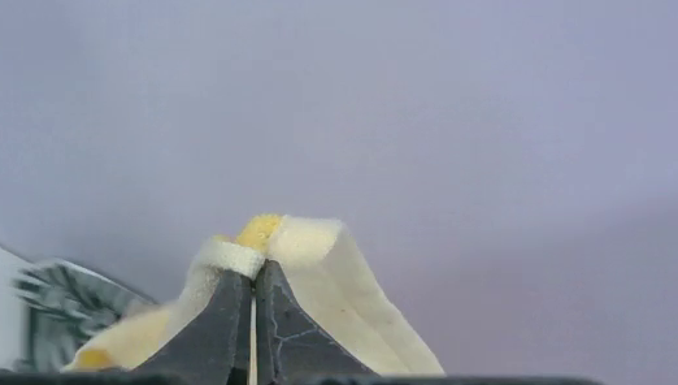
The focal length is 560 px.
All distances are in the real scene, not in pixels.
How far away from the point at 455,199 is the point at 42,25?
0.37 m

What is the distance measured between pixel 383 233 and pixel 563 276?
0.15 meters

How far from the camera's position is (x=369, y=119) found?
439 millimetres

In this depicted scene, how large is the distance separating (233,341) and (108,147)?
474 millimetres

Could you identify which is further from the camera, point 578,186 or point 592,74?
point 578,186

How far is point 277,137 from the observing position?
465 millimetres

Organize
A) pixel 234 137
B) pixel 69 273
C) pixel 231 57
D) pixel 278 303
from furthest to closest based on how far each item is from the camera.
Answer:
pixel 69 273, pixel 234 137, pixel 231 57, pixel 278 303

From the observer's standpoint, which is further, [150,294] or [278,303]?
[150,294]

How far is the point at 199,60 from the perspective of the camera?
441mm

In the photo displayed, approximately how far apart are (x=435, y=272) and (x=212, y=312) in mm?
424

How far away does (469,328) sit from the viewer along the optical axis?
53.8 centimetres

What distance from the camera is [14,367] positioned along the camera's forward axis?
0.54 m

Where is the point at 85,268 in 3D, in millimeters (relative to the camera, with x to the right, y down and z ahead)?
(-296, 89, 620)

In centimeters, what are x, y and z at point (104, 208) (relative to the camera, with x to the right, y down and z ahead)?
(-24.5, 1.7, 55.9)

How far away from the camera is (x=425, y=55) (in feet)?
1.32

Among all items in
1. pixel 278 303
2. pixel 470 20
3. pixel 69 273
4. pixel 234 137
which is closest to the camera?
pixel 278 303

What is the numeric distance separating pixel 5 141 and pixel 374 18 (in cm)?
39.7

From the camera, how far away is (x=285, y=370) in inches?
3.05

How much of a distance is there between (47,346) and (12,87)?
263 mm

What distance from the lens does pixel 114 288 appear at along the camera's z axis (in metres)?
0.60

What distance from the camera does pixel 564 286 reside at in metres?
0.49

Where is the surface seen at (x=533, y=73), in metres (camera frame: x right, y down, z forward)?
(0.127, -0.079, 0.397)

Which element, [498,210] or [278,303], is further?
[498,210]
